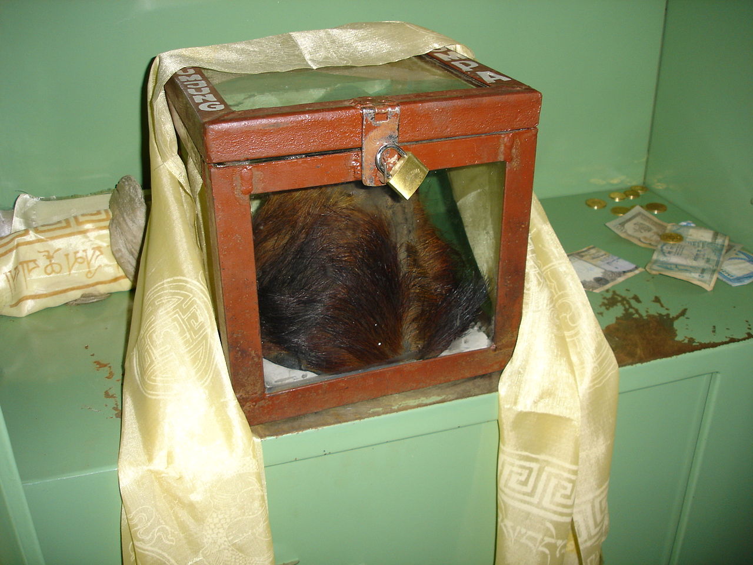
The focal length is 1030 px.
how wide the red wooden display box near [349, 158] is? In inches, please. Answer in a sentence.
Measured across, the red wooden display box near [349, 158] comes to 11.8 inches.
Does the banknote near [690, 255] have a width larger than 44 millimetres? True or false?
true
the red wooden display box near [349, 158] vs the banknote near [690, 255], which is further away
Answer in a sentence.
Of the pair the red wooden display box near [349, 158] and the banknote near [690, 255], the one farther out is the banknote.
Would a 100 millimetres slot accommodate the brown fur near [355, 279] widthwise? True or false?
false
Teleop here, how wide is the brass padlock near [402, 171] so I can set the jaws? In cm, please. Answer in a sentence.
From the image, the width of the brass padlock near [402, 171] is estimated at 3.4 centimetres.
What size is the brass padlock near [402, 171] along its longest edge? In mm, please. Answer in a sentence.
The physical length of the brass padlock near [402, 171] comes to roughly 47 millimetres.
